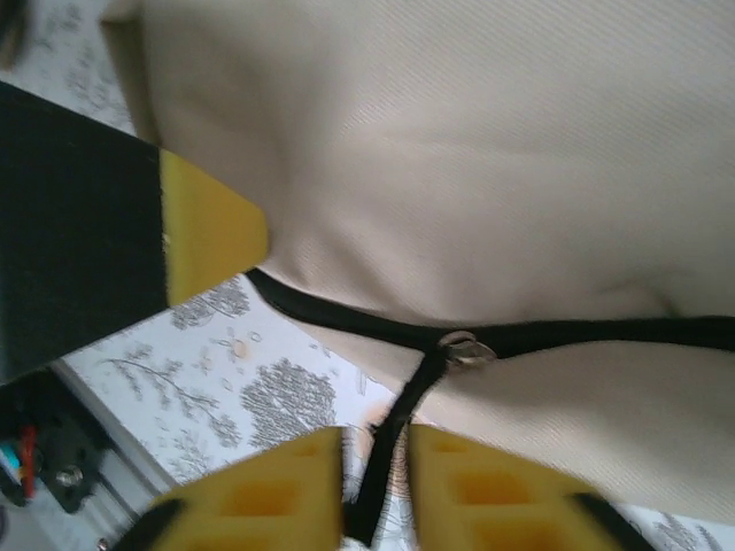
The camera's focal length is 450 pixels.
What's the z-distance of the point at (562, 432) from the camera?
Roughly 5.6 in
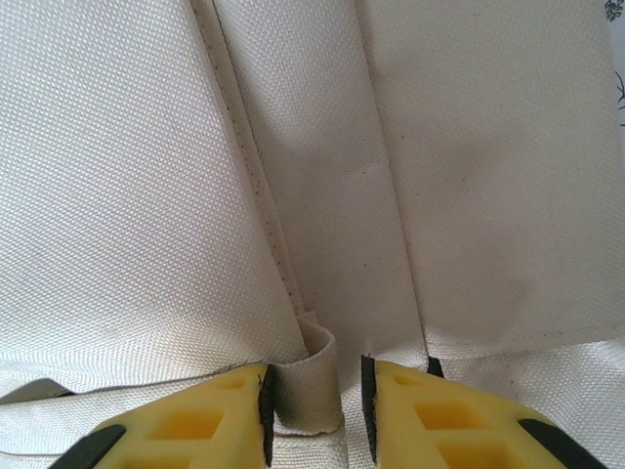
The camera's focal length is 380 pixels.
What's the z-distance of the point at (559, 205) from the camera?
Roughly 4.2 in
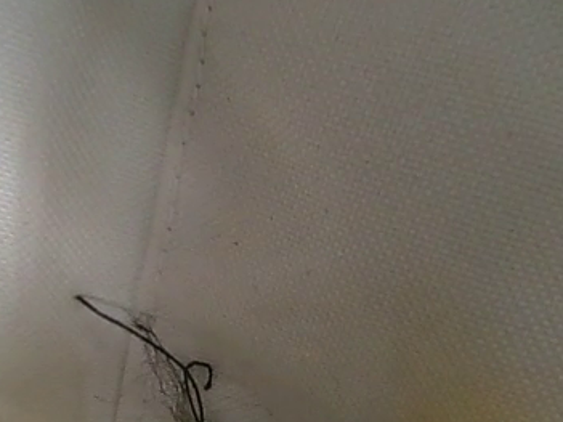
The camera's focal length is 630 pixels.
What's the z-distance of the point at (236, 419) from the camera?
Roughly 3.6 in
